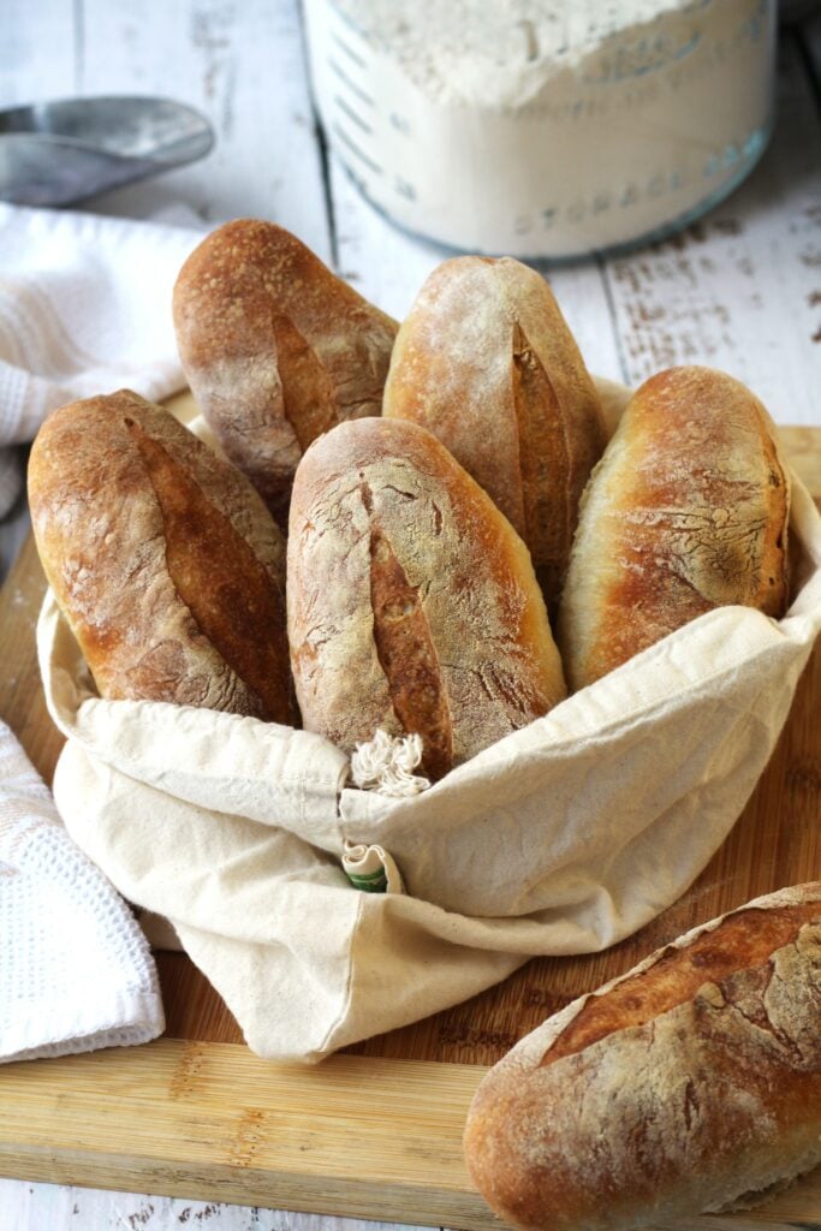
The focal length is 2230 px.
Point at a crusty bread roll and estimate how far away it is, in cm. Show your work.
Location: (411, 599)
Opposite edges: (340, 426), (473, 754)
Apparent span = sqrt((473 - 340)^2 + (754 - 426)^2) = 354 px
Actual span ≈ 11.5 cm
Depth = focal length * actual span / apparent span = 2230 * 11.5 / 354 = 72.4 cm
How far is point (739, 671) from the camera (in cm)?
71.4
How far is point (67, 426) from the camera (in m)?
0.791
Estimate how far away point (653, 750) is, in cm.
72.2
